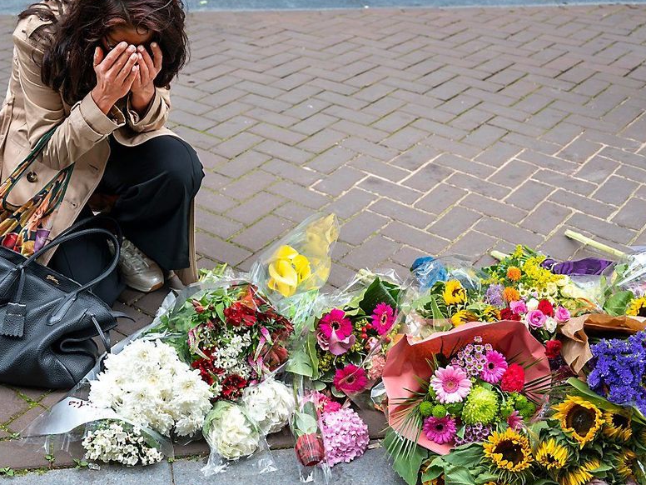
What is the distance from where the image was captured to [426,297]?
8.89ft

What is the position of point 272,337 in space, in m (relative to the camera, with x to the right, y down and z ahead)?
(-0.17, 0.31, 2.65)

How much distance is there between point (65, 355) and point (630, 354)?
1755 millimetres

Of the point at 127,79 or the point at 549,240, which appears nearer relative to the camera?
the point at 127,79

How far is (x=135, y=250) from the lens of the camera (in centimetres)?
316

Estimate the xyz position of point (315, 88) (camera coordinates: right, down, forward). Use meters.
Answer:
(-0.05, -1.02, 5.27)

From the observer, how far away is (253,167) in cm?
425

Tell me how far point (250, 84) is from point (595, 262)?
290 centimetres

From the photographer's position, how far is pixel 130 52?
255 centimetres

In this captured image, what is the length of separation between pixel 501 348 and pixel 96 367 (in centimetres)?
131

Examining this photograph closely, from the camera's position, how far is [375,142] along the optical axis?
4.58m

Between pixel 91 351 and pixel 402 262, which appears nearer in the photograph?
pixel 91 351

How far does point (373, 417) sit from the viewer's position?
2655 millimetres

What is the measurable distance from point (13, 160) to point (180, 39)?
760mm

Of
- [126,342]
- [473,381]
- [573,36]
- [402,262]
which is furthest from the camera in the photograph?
[573,36]

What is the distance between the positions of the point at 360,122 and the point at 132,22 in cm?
241

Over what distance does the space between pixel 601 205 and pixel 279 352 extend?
215cm

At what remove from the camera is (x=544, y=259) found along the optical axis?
3.07 metres

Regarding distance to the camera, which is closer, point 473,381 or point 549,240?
point 473,381

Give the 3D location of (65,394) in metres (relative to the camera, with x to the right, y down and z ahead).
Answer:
(-0.86, 0.51, 2.65)

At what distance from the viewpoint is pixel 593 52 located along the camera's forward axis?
613 centimetres

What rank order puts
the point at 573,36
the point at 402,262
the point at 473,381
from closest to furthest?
1. the point at 473,381
2. the point at 402,262
3. the point at 573,36

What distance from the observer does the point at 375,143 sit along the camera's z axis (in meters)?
4.57
